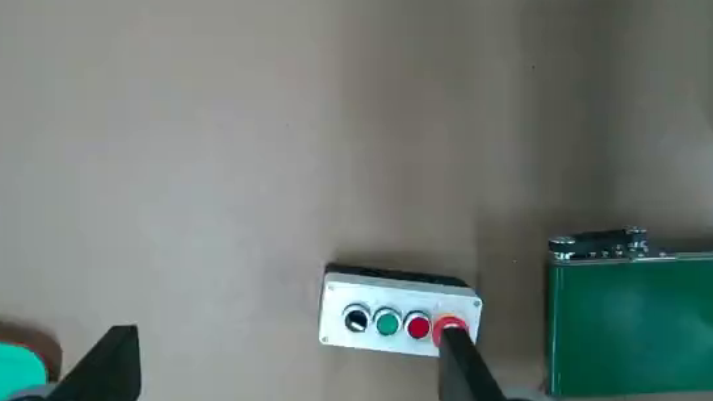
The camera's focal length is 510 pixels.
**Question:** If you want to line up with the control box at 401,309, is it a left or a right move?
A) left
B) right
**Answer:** B) right

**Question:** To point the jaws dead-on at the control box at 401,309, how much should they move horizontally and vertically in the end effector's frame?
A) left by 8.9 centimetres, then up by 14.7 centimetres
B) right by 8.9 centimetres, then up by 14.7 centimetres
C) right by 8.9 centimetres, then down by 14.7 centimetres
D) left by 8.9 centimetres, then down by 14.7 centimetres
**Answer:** C) right by 8.9 centimetres, then down by 14.7 centimetres

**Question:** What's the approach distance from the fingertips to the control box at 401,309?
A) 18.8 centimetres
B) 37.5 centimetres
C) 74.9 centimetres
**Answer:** B) 37.5 centimetres

